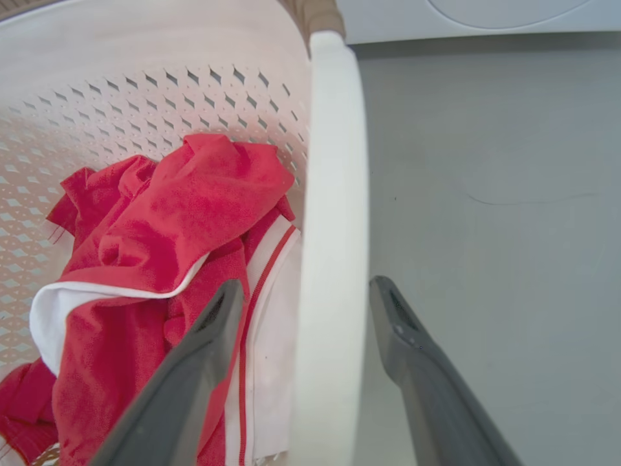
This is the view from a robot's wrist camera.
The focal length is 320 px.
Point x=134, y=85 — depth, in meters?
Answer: The camera is separated from point x=134, y=85 by 0.19 meters.
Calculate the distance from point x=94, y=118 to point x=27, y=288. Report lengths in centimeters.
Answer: Measured in 3D, the distance from point x=94, y=118 to point x=27, y=288 is 15 centimeters.
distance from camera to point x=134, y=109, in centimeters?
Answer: The estimated depth of point x=134, y=109 from the camera is 20 centimeters.
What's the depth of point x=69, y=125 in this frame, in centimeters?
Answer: The camera is separated from point x=69, y=125 by 21 centimeters.
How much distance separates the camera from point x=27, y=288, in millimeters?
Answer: The distance from the camera to point x=27, y=288 is 236 millimeters.
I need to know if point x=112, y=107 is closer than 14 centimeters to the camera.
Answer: no
